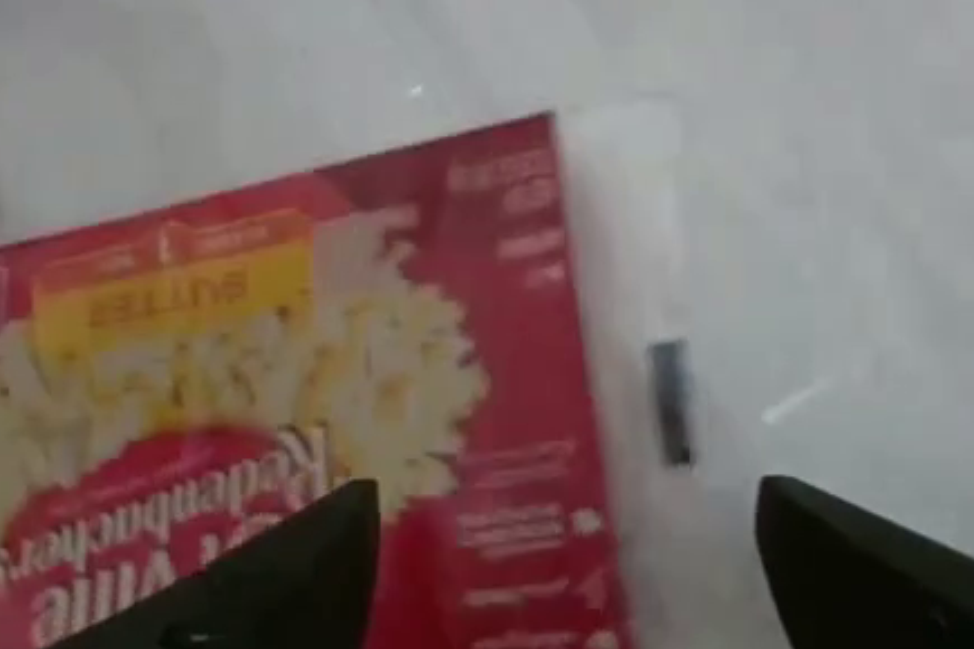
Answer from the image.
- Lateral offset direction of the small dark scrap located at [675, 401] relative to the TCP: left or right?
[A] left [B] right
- [B]
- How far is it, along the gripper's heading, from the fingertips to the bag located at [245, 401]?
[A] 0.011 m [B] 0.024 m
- [B]
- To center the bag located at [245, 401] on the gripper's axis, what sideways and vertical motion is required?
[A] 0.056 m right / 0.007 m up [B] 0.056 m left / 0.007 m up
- [B]
